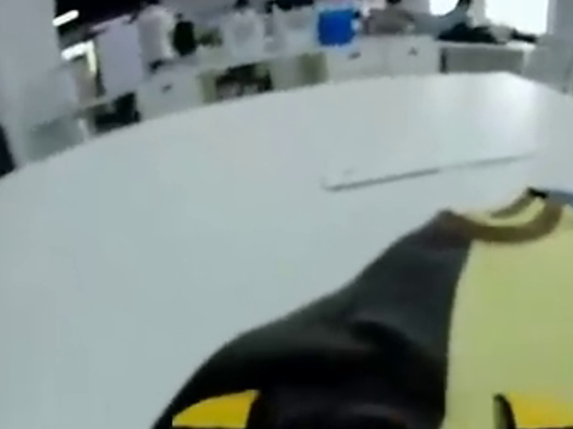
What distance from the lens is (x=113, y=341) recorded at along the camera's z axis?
246mm

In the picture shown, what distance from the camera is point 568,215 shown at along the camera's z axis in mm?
263

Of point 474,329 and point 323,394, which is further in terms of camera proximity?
point 474,329

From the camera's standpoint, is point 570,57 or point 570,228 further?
point 570,57

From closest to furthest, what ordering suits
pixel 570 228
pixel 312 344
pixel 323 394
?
1. pixel 323 394
2. pixel 312 344
3. pixel 570 228

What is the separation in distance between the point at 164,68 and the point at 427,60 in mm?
1863

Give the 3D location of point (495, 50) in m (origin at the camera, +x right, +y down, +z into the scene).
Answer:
(1.515, -1.329, 2.257)

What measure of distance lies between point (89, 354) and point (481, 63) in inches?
121.95

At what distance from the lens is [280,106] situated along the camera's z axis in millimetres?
766

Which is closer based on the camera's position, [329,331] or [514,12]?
[329,331]

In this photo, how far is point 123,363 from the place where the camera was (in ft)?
0.739

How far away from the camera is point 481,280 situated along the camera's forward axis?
0.223 m

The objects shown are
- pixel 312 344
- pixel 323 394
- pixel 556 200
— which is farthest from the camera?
pixel 556 200

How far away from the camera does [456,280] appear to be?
22.7cm

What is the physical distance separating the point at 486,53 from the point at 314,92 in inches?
91.65

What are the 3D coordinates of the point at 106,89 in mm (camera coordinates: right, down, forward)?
(-1176, -785, 2001)

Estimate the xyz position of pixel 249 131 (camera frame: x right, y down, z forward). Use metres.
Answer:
(-0.068, -0.145, 0.629)

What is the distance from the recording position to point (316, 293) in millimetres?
255

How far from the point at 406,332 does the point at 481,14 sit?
6.200 m

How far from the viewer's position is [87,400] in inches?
7.84

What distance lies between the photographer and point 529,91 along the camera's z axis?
0.746 metres

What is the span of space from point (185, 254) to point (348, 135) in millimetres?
318

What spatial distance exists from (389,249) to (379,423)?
0.151 m
